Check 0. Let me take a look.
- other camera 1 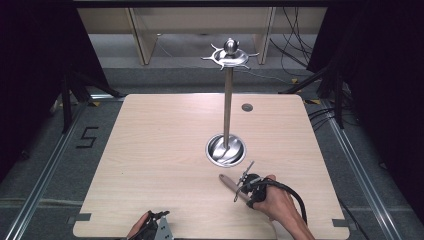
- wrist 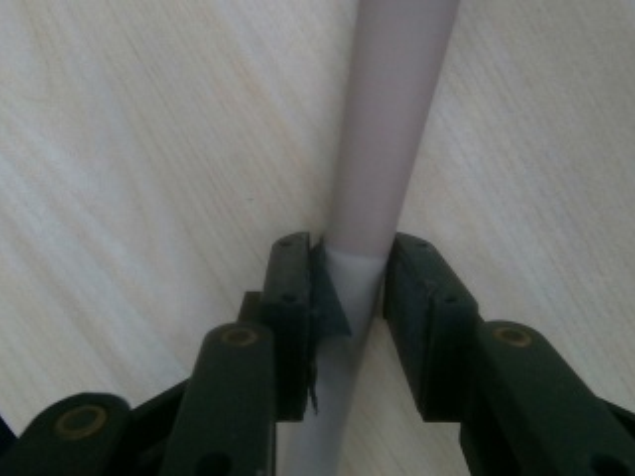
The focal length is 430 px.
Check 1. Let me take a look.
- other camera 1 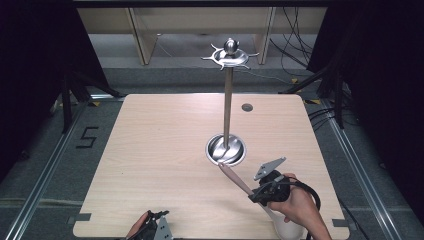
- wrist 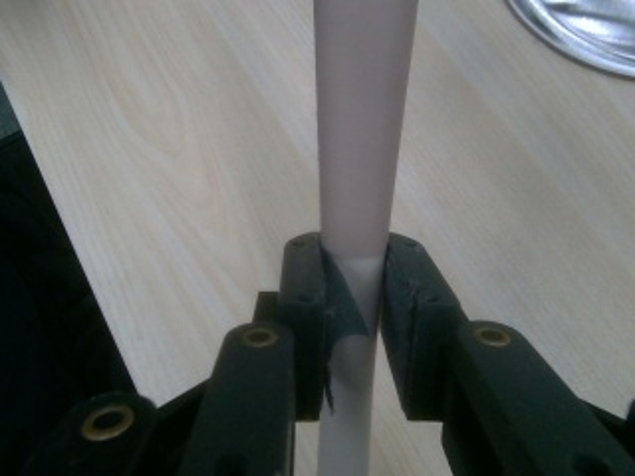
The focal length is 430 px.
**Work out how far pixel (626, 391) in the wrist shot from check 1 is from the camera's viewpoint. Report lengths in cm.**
15.8 centimetres

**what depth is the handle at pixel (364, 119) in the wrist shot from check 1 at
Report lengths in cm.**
6.9 centimetres

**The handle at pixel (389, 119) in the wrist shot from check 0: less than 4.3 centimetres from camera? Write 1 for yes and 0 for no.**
0

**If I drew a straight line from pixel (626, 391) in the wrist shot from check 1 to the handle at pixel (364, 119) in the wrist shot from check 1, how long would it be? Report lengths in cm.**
15.7 centimetres

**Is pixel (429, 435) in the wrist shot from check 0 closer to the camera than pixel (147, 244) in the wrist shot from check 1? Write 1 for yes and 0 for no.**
1

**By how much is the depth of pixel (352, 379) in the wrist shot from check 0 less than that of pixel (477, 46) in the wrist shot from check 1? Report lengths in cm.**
10.1 centimetres

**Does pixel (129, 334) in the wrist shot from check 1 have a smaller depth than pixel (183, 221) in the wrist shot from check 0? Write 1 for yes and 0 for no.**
0

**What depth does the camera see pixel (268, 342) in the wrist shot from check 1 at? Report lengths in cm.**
6.9 centimetres

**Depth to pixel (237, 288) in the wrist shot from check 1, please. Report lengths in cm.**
18.2 centimetres

